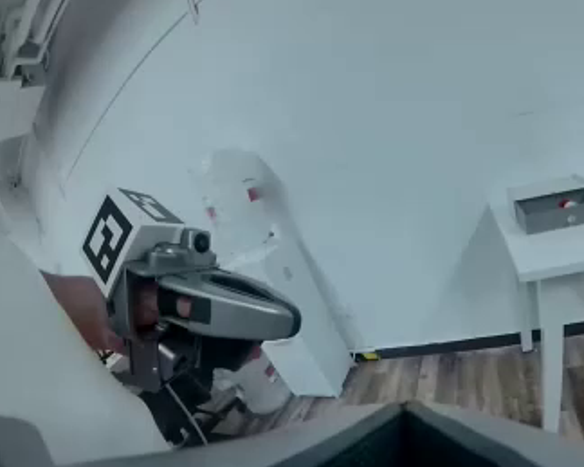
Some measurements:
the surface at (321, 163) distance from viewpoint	1.117 m
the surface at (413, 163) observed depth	0.925 m
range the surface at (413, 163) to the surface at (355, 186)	0.247 m
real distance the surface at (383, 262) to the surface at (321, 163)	0.484 m
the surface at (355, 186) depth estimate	1.071 m
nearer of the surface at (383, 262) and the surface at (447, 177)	the surface at (447, 177)
